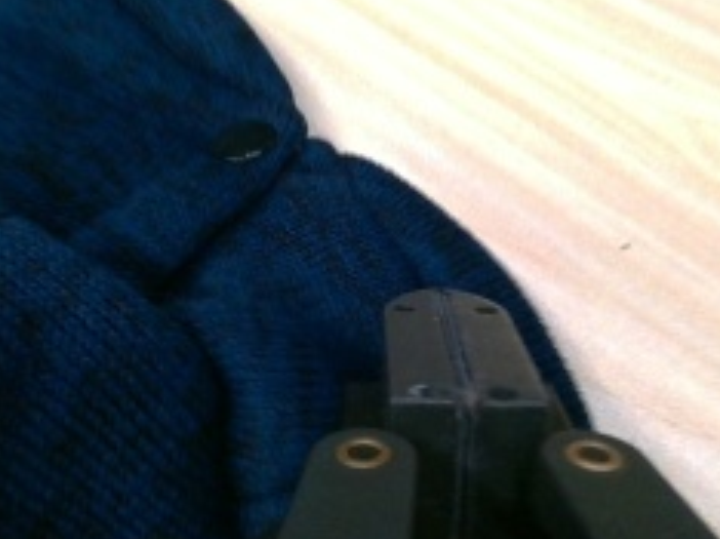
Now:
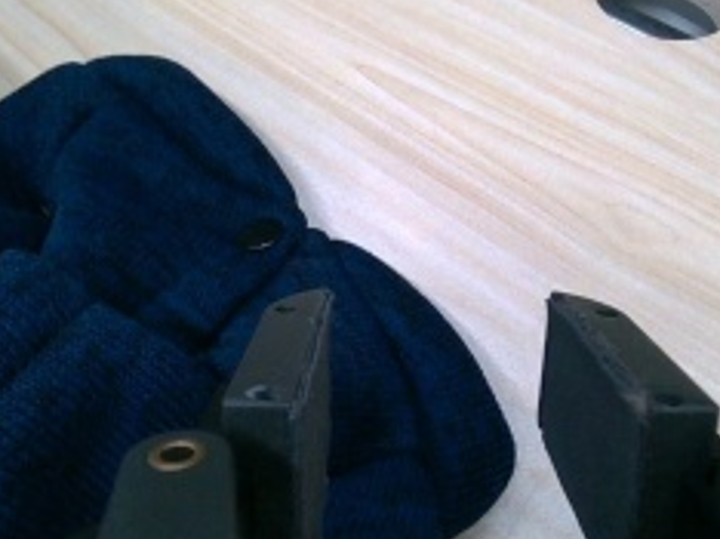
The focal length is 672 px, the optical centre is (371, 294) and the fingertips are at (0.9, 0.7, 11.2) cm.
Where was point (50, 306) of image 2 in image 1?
out of view
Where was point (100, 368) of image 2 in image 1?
[12, 314]
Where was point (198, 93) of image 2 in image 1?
out of view
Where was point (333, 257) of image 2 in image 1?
[343, 175]
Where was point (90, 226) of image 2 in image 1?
out of view
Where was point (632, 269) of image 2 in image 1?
out of view
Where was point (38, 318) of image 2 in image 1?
out of view
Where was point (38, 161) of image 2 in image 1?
out of view
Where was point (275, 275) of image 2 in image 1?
[264, 196]
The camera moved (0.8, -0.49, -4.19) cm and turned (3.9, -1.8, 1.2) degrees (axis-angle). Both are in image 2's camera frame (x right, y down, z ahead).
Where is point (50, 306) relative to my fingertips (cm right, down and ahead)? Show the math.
In image 1: out of view, so can't triangulate
Depth ≈ 12.6 cm
Right of the camera = (x - centre x) * depth / focal length = (50 - 371) * 12.6 / 672 = -6.0 cm
Down from the camera = (y - centre y) * depth / focal length = (306 - 294) * 12.6 / 672 = 0.2 cm
From the fingertips = (right, down, depth) - fingertips = (-6.0, 0.2, 12.6) - (0.9, 0.7, 11.2) = (-6.9, -0.5, 1.4) cm
Between the fingers? no
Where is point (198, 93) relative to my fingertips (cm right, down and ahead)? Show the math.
In image 1: out of view, so can't triangulate
Depth ≈ 19.2 cm
Right of the camera = (x - centre x) * depth / focal length = (198 - 371) * 19.2 / 672 = -4.9 cm
Down from the camera = (y - centre y) * depth / focal length = (93 - 294) * 19.2 / 672 = -5.7 cm
From the fingertips = (right, down, depth) - fingertips = (-4.9, -5.7, 19.2) - (0.9, 0.7, 11.2) = (-5.8, -6.4, 8.0) cm
Between the fingers? no
